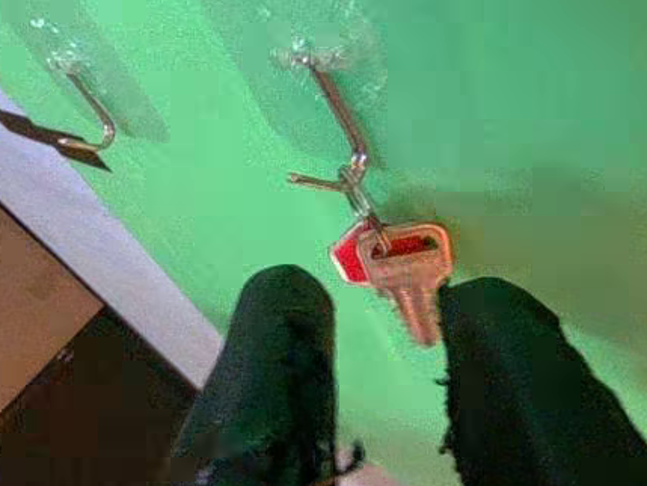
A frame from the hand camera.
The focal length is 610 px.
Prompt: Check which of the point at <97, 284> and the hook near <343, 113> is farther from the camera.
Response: Of the two, the point at <97, 284> and the hook near <343, 113>, the farther is the point at <97, 284>.

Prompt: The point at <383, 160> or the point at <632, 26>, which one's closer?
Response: The nearer to the camera, of the point at <632, 26> and the point at <383, 160>, is the point at <632, 26>.

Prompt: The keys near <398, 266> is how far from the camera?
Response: The keys near <398, 266> has a depth from the camera of 12.4 cm.

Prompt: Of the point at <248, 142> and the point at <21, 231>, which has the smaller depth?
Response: In the comparison between the point at <248, 142> and the point at <21, 231>, the closer to the camera is the point at <248, 142>.

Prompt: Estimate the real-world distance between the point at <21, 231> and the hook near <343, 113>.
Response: The distance separating the point at <21, 231> and the hook near <343, 113> is roughly 57.3 cm.

